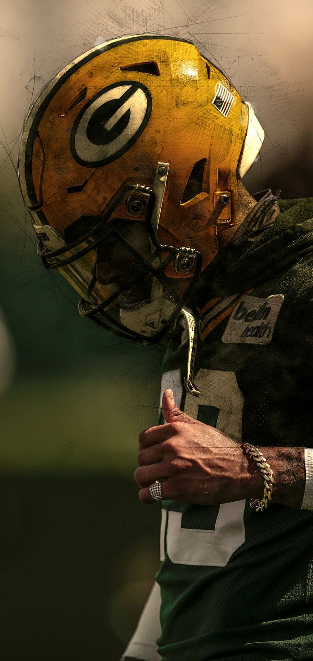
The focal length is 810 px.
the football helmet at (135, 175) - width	9.5 inches
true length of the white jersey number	9.0 inches
